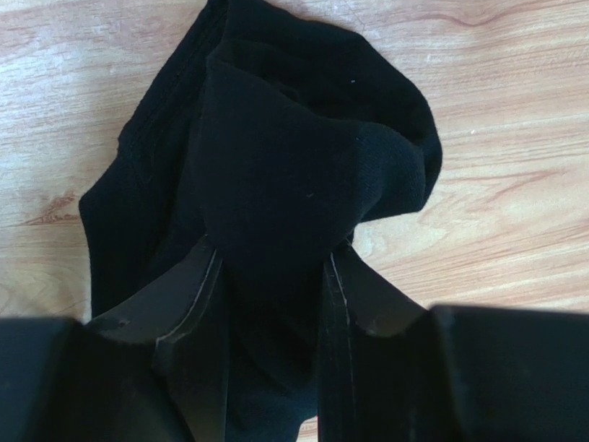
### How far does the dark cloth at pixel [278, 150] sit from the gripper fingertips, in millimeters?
34mm

